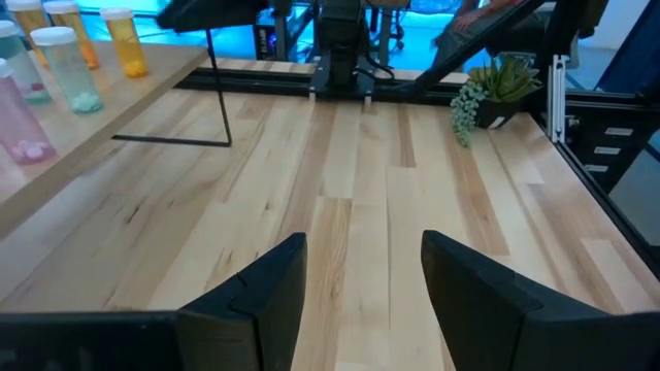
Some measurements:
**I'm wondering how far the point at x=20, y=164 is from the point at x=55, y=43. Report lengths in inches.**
It's about 4 inches.

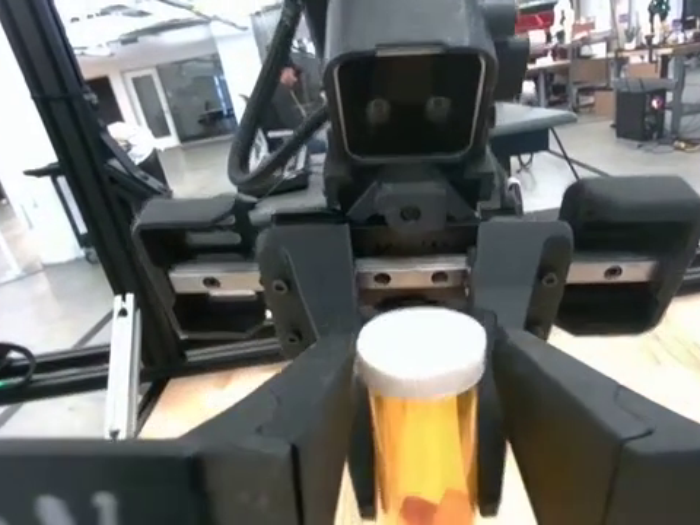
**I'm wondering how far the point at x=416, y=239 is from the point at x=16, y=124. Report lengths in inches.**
It's about 171 inches.

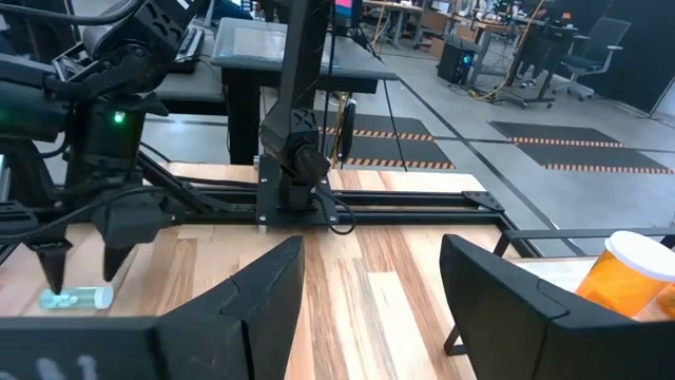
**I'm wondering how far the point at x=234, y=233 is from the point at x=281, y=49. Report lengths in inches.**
It's about 23 inches.

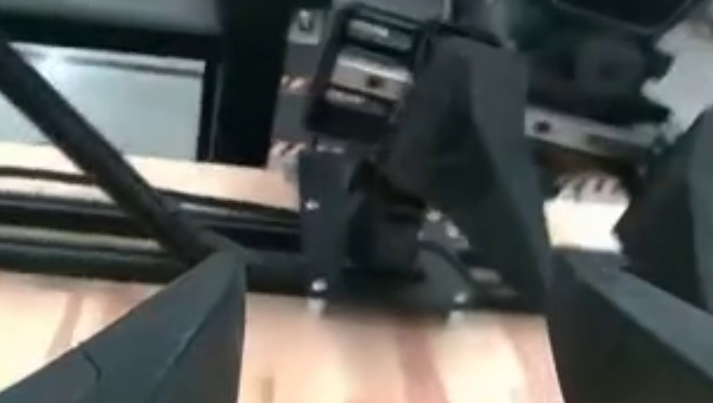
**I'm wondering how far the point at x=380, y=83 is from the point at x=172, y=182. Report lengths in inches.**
It's about 18 inches.

